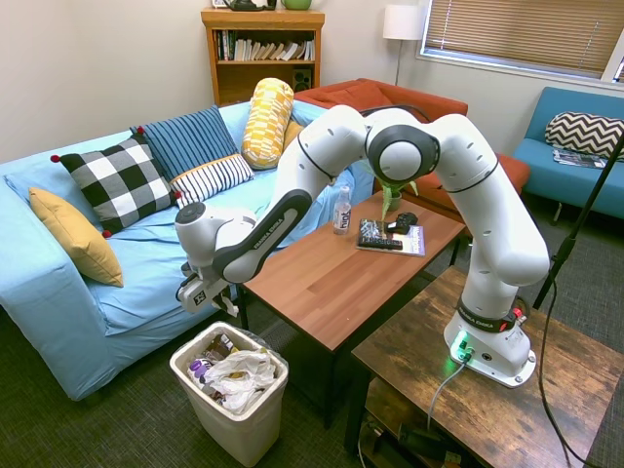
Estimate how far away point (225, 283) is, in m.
0.981
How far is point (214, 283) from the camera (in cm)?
94.9
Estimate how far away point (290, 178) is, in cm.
73.5
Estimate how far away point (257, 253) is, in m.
0.773
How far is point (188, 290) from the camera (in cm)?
89.4
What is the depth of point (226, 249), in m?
0.776
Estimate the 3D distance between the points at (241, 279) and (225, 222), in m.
0.131
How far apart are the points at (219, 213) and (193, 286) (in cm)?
19.5
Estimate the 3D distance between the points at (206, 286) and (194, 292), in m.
0.036
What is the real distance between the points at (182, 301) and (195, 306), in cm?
3.3
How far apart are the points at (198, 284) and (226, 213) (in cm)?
19.2
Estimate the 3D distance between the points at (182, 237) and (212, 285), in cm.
17.4
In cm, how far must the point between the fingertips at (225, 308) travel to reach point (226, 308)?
1.8
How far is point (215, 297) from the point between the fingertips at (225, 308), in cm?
8.3
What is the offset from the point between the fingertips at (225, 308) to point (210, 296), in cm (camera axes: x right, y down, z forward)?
-1.6, -4.8, -10.3
